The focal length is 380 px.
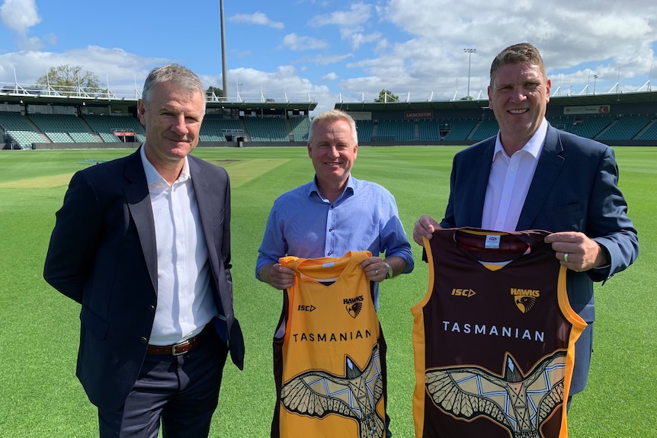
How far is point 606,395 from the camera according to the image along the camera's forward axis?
3.04 m

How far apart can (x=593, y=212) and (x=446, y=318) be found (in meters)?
0.94

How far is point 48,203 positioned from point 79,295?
11.5 meters

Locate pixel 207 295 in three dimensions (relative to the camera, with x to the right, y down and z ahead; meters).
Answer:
(-0.71, 0.45, 2.25)

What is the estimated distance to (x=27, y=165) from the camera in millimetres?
23984

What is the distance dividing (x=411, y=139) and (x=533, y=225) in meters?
66.4

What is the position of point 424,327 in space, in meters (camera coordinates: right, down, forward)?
(0.53, 0.60, 2.13)

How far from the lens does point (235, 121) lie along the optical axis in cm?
6688

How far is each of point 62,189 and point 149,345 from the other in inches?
601

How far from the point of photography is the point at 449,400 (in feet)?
6.88

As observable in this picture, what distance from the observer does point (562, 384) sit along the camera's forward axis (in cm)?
195

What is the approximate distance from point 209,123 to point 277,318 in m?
65.2

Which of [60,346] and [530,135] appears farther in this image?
[60,346]

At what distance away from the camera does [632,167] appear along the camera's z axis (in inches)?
816

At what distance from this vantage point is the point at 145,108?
6.53 feet

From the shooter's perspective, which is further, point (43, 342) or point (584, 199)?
point (43, 342)

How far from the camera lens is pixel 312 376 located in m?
2.21

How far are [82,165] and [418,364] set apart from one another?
26.3m

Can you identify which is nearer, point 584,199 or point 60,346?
point 584,199

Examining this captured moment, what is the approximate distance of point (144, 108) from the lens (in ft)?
6.56

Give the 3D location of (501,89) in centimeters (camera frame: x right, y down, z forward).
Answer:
(95, -71, 210)
